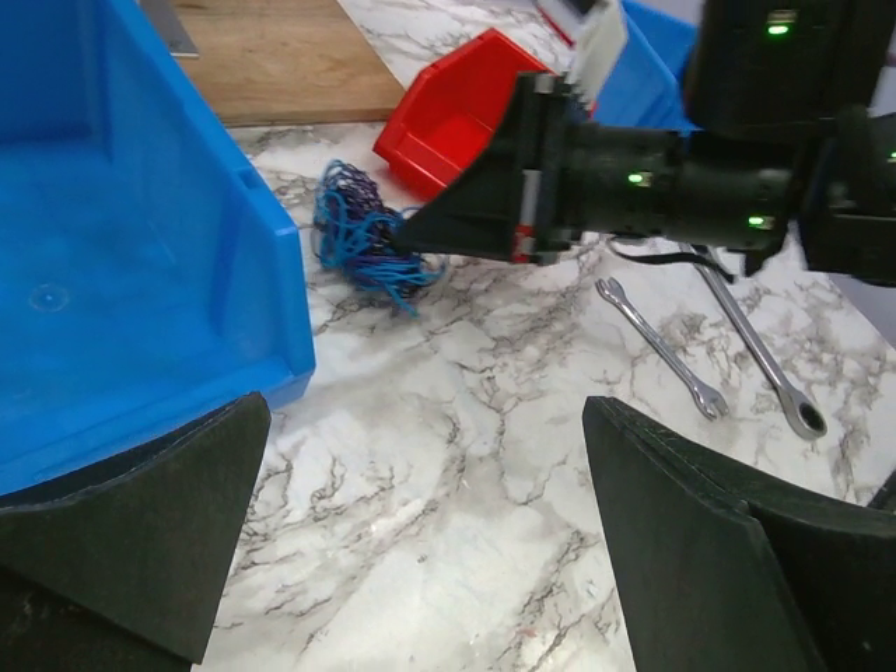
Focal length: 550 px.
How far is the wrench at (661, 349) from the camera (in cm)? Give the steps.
Actual size ~ 15.1 cm
Endpoints: (599, 280), (722, 415)
Apparent size = sqrt((722 - 599)**2 + (415 - 280)**2) = 183 px
Depth = focal length * actual size / apparent size = 550 * 15.1 / 183 = 45.4 cm
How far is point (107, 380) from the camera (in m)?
0.264
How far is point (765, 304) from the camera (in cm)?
57.9
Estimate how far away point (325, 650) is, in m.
0.242
